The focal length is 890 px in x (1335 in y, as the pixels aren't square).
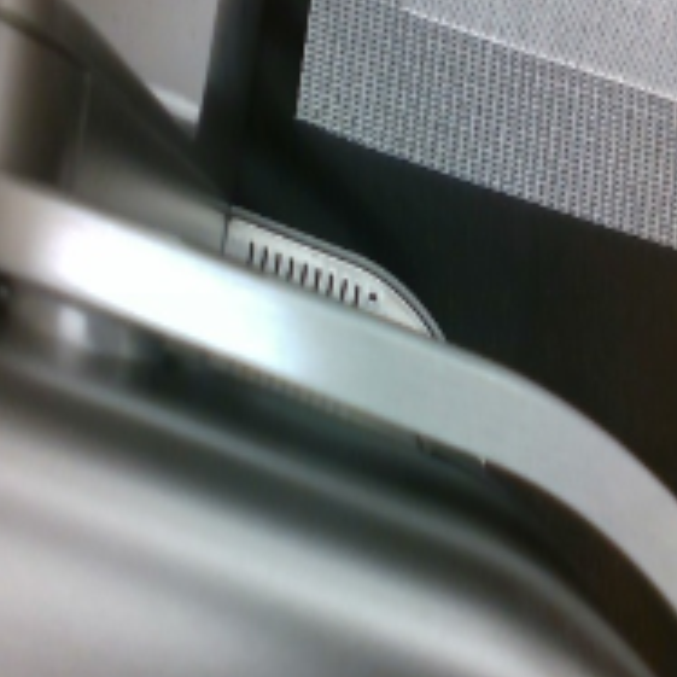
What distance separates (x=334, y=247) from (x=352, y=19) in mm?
70

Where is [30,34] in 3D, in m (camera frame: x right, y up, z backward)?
(-0.044, 0.029, -0.128)

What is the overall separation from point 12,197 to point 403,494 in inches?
2.01

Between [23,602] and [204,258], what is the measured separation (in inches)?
1.27

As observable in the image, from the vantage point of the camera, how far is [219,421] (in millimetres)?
99

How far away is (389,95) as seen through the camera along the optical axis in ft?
1.282

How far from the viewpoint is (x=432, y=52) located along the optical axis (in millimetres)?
392

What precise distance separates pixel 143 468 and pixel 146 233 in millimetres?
22

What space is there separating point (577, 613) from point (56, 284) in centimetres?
6.4

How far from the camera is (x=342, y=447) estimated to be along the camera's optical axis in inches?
3.99

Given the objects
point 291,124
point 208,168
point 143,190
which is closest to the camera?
point 143,190

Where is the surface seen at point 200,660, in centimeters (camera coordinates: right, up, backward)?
(-1.3, -2.1, -8.6)

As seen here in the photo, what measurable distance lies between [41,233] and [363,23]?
301 mm

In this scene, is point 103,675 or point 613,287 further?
point 613,287

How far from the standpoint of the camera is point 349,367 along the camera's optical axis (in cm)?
9.3

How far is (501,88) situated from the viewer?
0.393 meters

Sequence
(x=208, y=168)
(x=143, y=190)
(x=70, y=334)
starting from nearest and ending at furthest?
(x=70, y=334)
(x=143, y=190)
(x=208, y=168)

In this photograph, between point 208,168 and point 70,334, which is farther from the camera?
point 208,168

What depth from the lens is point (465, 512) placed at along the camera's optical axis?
0.327 ft

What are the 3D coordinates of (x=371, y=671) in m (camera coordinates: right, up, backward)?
(0.003, -0.022, -0.087)

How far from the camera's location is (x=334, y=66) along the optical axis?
38.9 centimetres

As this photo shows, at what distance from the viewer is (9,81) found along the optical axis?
0.127 metres

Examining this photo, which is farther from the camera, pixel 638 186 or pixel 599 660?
pixel 638 186
